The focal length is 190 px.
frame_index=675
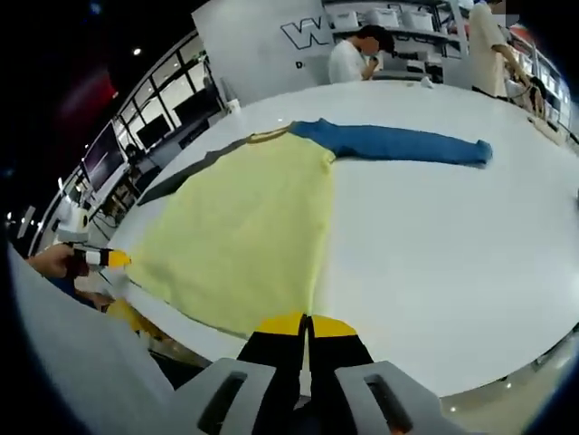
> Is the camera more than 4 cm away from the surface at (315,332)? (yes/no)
Yes
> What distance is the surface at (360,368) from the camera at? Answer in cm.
Approximately 5.3 cm
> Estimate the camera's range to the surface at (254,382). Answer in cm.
Approximately 4.7 cm
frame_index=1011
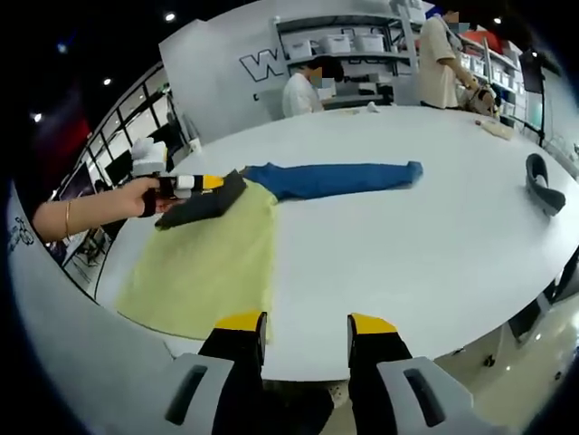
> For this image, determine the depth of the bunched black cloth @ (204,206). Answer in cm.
Approximately 37.9 cm
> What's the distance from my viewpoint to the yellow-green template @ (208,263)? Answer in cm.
Approximately 27.9 cm
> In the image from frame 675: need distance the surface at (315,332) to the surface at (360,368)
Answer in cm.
Approximately 3.2 cm
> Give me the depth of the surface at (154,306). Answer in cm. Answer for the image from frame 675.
Approximately 15.2 cm
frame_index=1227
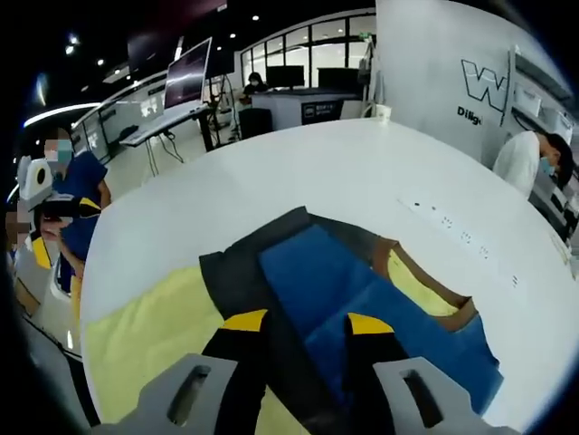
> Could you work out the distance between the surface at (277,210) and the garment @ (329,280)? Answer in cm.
Approximately 15.0 cm
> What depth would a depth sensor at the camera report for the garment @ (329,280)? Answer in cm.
Approximately 17.5 cm
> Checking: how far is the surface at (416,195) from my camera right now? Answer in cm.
Approximately 30.7 cm
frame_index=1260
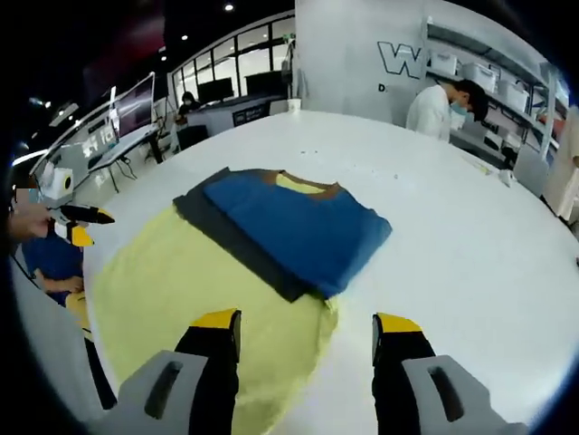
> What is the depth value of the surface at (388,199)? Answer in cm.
Approximately 31.0 cm
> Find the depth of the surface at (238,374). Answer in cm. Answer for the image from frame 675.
Approximately 5.1 cm
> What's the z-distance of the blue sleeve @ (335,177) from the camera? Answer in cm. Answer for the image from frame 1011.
Approximately 37.2 cm
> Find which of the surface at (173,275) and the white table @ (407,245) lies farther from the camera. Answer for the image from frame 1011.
The surface at (173,275)
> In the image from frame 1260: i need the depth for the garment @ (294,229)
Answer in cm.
Approximately 25.0 cm
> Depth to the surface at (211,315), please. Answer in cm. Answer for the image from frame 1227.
Approximately 16.4 cm
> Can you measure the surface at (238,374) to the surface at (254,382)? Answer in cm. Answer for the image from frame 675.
Approximately 0.8 cm
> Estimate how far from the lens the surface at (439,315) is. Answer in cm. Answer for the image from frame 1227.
Approximately 14.3 cm
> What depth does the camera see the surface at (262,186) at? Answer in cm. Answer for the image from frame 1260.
Approximately 33.4 cm
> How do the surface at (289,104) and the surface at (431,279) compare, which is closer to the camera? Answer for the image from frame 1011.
The surface at (431,279)
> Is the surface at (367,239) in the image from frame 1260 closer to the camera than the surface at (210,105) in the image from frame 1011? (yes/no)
Yes
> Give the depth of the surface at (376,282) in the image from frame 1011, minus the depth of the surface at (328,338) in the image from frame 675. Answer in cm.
12.0 cm
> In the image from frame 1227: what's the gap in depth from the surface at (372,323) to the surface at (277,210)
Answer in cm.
Approximately 19.8 cm
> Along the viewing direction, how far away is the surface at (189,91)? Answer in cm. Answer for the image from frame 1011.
Approximately 204.6 cm
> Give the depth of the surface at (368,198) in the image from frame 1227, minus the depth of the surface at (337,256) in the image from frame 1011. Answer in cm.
6.6 cm
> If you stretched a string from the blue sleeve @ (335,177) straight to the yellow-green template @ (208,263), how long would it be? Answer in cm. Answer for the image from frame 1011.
Approximately 28.5 cm
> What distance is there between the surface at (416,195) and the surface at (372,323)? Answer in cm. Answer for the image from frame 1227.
Approximately 30.6 cm
